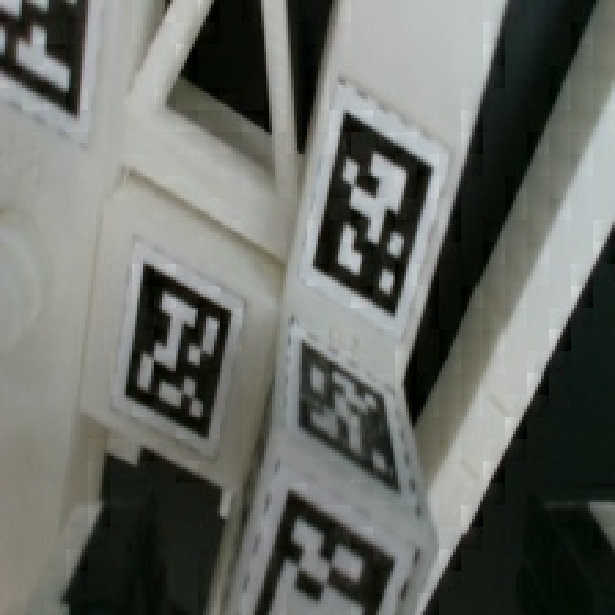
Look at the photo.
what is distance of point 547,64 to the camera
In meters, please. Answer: roughly 0.184 m
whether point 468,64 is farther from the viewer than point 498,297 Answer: no
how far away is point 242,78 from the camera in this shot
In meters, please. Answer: roughly 0.184 m
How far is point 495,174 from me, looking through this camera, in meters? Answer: roughly 0.193 m
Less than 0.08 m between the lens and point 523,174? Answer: no
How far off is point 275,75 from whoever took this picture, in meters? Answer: roughly 0.095 m
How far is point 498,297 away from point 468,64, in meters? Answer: roughly 0.112 m
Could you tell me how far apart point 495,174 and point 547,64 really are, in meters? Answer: roughly 0.032 m
